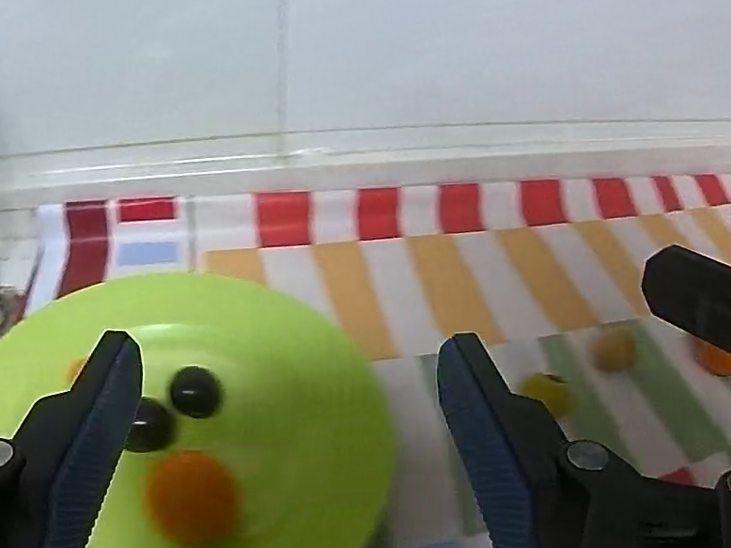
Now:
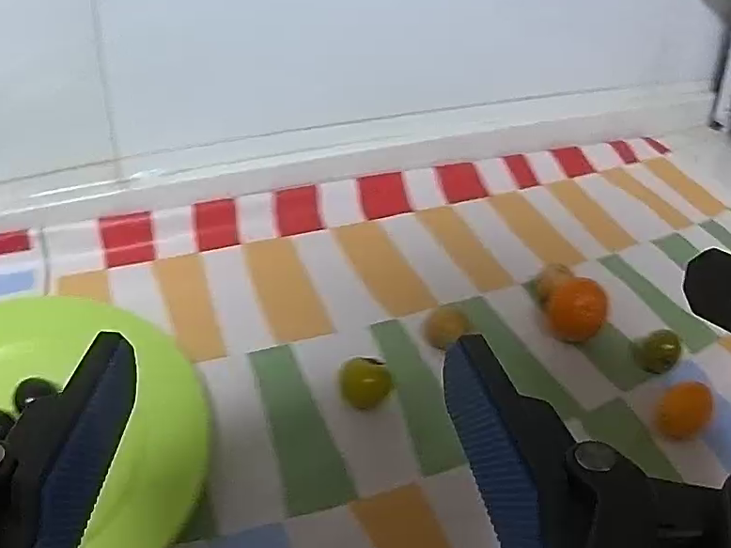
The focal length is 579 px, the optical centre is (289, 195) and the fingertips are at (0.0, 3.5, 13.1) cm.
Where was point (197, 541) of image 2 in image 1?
out of view
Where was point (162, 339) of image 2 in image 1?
[328, 332]
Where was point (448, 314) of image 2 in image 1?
[613, 335]
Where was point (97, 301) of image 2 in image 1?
[249, 282]
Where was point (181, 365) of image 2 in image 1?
[350, 362]
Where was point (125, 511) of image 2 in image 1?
[296, 520]
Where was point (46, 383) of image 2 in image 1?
[207, 375]
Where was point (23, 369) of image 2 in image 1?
[179, 356]
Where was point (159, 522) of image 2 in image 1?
[339, 536]
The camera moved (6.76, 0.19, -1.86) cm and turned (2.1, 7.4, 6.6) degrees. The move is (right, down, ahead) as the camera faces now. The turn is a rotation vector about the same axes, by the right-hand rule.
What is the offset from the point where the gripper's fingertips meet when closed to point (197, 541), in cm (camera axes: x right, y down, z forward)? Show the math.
In image 1: out of view, so can't triangulate
Depth ≈ 22.9 cm
Right of the camera ≈ -4.2 cm
Down from the camera ≈ 15.9 cm
Offset = (right, down, depth) − fingertips = (-4.2, 15.9, 22.9) − (0.0, 3.5, 13.1) = (-4.2, 12.4, 9.8) cm
Between the fingers? no
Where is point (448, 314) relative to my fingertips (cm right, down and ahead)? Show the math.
In image 1: (613, 335)
Lens distortion: too large to triangulate
Depth ≈ 32.8 cm
Right of the camera ≈ 9.4 cm
Down from the camera ≈ 7.0 cm
Offset = (right, down, depth) − fingertips = (9.4, 7.0, 32.8) − (0.0, 3.5, 13.1) = (9.4, 3.5, 19.7) cm
Between the fingers? no
